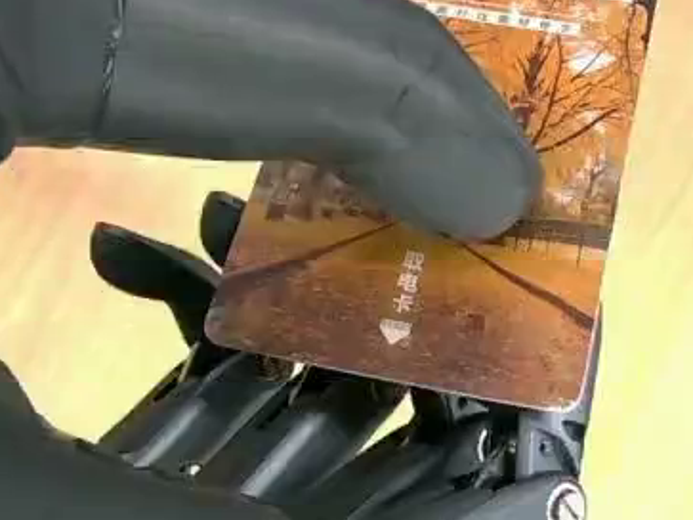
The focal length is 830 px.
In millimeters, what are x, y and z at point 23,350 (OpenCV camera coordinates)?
(-94, 28, 268)

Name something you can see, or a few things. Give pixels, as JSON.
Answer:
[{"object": "card", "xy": [489, 306]}]

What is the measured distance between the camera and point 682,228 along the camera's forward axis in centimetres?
36.9

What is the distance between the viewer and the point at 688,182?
1.208 ft

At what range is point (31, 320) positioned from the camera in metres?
0.269

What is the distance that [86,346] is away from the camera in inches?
10.81

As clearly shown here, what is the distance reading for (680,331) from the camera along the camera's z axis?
374 millimetres

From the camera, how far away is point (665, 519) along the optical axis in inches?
14.92

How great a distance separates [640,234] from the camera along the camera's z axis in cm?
36.0

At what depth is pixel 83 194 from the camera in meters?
0.272
